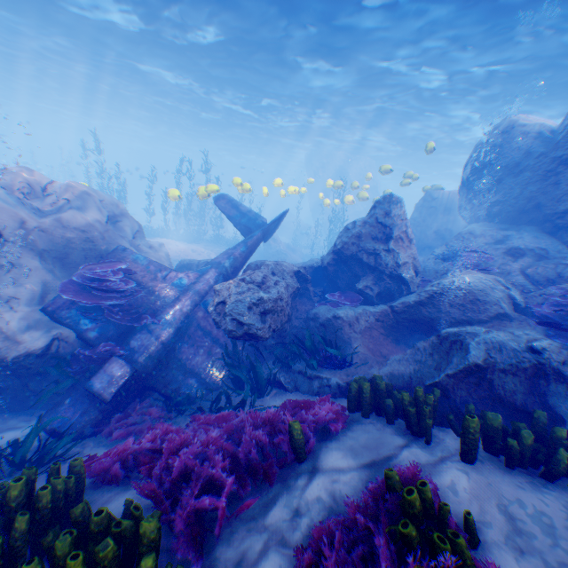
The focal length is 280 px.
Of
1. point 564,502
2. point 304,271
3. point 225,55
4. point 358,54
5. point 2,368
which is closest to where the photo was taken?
point 564,502

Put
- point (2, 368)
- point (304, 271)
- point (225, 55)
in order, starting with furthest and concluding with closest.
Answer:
point (225, 55) > point (304, 271) > point (2, 368)

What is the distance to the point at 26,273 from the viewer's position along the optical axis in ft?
22.8

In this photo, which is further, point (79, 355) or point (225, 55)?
point (225, 55)

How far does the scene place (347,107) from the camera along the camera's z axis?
22.8 metres

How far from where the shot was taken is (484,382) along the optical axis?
15.0ft

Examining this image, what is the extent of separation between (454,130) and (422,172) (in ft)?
72.5

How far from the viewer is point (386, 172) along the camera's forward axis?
15.4 metres

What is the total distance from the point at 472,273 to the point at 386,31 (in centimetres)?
1275

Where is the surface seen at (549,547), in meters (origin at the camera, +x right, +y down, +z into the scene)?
(2.44, 2.42, 2.61)

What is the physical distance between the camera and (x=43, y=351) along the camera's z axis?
20.8 feet

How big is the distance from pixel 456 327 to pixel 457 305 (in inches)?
74.2

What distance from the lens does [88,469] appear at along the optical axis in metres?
4.05

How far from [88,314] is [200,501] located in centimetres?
563

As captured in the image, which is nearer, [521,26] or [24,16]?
[521,26]

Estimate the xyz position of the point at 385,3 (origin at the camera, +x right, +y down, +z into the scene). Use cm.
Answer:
(408, -1127, 1140)

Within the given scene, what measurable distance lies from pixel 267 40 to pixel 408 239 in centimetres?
1409

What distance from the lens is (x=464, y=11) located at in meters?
11.2

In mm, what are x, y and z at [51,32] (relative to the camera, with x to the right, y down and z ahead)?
(-14394, -15545, 17547)

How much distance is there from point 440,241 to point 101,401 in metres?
15.9

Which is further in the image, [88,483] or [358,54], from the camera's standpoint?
[358,54]

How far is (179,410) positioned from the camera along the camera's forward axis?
6.55 metres

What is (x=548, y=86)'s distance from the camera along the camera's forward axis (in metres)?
15.7
